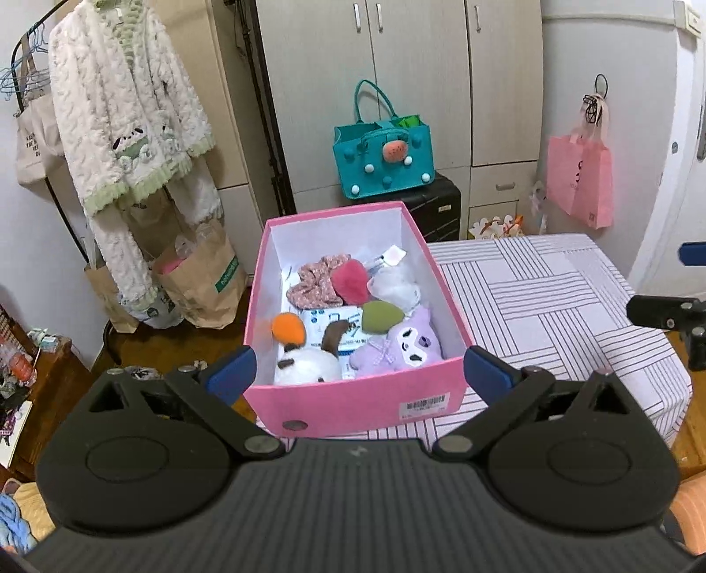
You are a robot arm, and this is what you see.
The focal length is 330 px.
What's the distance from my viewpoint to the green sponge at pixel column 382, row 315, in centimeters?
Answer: approximately 38.0 cm
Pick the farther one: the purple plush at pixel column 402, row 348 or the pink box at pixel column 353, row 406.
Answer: the purple plush
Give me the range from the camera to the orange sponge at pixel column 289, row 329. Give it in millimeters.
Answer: approximately 381 mm
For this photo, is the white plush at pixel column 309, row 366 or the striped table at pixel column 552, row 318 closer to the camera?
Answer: the white plush
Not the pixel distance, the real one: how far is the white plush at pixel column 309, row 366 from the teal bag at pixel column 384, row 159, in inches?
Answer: approximately 28.8 in
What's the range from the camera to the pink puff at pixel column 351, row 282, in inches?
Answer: approximately 16.6 in
